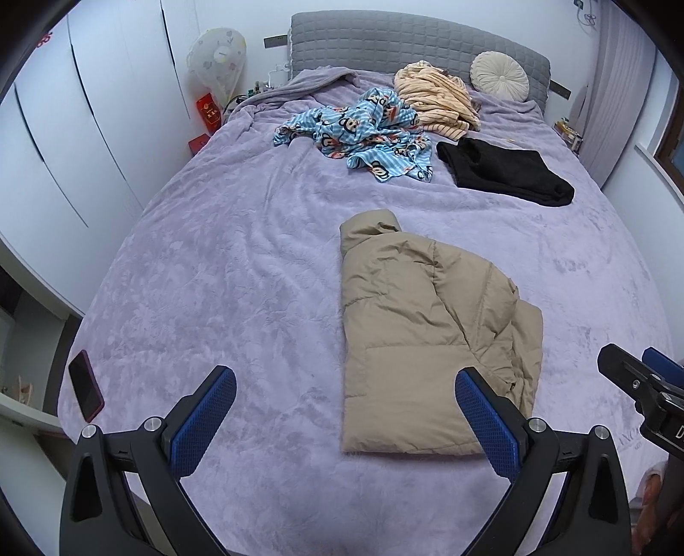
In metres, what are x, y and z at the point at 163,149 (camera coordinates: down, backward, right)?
(-0.983, -1.310, -1.248)

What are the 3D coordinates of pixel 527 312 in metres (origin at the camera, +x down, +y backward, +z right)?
(0.033, -0.341, 0.288)

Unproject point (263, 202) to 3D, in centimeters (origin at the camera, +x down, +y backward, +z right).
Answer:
(-21.3, -59.0, -19.4)

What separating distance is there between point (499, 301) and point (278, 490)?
388mm

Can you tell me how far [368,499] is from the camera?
26.8 centimetres

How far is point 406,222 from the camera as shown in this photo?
55.2 centimetres

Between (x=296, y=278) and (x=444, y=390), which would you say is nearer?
(x=444, y=390)

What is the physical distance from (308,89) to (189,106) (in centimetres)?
120.6

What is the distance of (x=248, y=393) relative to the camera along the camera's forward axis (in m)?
0.360

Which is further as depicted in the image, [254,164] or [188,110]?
[188,110]

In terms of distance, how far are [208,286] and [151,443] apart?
46.6 centimetres

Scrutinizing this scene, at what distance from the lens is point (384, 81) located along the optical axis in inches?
40.06

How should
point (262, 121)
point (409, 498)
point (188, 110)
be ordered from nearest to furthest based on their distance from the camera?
point (409, 498), point (262, 121), point (188, 110)

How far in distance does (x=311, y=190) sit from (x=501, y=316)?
0.514m

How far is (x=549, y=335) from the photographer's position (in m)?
0.409

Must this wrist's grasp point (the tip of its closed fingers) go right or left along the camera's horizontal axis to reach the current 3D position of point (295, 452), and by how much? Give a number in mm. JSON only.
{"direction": "left", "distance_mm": 65}

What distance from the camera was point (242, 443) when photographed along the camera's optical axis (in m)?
0.311

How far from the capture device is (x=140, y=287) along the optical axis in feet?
1.500

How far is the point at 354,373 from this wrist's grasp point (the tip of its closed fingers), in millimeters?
189

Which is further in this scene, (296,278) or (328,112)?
(328,112)

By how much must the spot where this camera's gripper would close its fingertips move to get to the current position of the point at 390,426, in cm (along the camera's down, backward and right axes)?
(11.3, -12.9, 5.1)

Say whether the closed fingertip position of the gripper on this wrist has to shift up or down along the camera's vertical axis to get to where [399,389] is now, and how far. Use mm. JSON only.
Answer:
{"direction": "down", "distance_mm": 76}

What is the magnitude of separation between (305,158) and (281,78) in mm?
1207

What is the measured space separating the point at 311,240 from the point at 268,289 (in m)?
0.141

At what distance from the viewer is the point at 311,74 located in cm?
96.5

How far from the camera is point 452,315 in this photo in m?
0.319

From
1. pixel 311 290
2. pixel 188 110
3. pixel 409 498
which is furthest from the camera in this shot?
pixel 188 110
